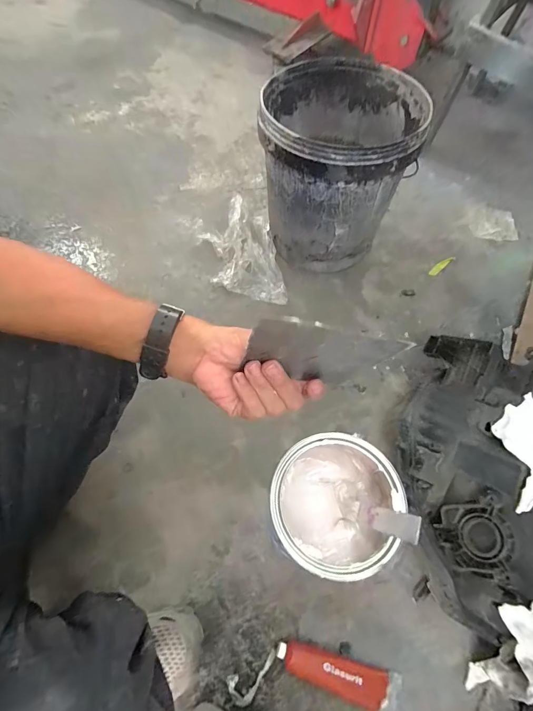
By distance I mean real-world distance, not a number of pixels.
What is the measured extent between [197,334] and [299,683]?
521 mm

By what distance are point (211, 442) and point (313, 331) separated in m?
0.450

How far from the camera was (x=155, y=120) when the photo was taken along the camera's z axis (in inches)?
44.95

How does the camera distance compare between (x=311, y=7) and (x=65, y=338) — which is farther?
(x=311, y=7)

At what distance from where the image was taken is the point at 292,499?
47.3 cm

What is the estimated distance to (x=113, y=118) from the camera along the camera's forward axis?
3.671 ft

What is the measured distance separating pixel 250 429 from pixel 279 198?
1.538 ft

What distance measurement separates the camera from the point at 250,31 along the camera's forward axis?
1.432m

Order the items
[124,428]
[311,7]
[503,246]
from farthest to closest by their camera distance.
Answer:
[311,7]
[503,246]
[124,428]

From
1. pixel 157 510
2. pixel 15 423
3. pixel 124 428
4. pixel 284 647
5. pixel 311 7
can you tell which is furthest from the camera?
pixel 311 7

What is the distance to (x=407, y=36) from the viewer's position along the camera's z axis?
1.041m

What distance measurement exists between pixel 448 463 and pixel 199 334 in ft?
1.438

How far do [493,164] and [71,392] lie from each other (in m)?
1.346

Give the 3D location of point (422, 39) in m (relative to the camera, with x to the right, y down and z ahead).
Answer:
(0.465, -0.941, 1.050)

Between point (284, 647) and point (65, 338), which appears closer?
point (65, 338)

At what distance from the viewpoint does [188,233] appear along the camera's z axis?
2.961ft

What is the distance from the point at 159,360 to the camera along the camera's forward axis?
32.2cm

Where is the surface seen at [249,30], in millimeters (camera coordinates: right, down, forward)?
(-67, -1317, 1430)

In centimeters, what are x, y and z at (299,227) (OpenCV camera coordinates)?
(7.0, -27.3, 75.1)

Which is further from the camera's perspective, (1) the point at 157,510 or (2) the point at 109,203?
(2) the point at 109,203

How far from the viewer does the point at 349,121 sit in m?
0.764

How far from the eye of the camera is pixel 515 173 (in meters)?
1.064

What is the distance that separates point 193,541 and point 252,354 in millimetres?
425
